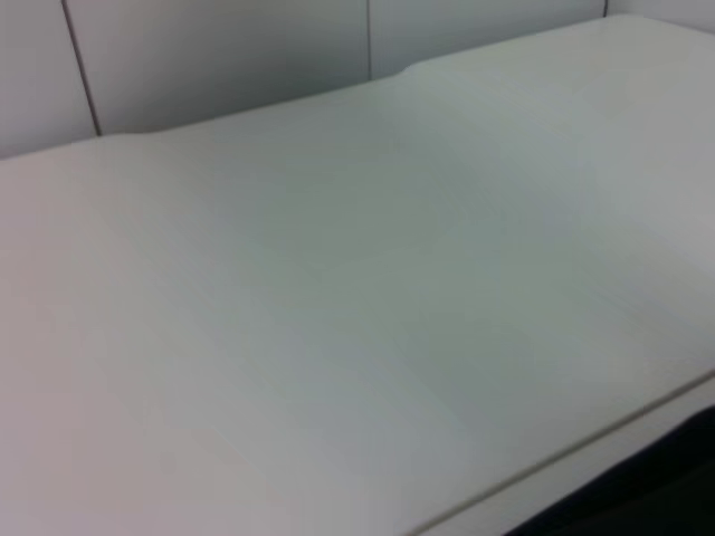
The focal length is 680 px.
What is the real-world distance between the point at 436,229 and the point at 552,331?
144mm

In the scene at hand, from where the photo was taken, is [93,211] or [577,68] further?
[577,68]

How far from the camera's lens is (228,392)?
1.351 ft

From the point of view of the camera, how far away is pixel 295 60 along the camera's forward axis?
83.8 cm

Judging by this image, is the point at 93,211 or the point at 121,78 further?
the point at 121,78

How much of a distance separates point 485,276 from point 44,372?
1.000 feet

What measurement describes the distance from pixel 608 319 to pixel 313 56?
541 mm

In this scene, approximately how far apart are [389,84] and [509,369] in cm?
50.1

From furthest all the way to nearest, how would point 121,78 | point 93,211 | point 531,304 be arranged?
1. point 121,78
2. point 93,211
3. point 531,304

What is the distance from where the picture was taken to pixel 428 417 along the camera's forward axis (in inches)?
15.33

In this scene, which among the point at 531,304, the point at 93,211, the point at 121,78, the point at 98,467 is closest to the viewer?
the point at 98,467

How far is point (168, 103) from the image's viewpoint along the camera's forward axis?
0.775 m

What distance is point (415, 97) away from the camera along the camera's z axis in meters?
0.789

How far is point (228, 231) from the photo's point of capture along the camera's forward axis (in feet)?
1.849

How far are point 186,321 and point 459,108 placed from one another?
0.427 meters

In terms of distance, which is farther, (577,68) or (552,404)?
(577,68)

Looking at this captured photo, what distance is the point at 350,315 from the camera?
467mm

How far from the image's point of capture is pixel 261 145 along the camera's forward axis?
27.53 inches

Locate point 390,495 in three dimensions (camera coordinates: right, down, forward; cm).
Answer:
(2.1, 11.4, 34.8)

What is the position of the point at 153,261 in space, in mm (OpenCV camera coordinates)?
(-153, -8, 532)

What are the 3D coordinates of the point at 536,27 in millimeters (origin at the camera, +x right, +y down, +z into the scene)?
(273, -359, 1005)

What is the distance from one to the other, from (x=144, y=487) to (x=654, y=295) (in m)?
0.349

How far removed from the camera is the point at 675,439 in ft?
1.209
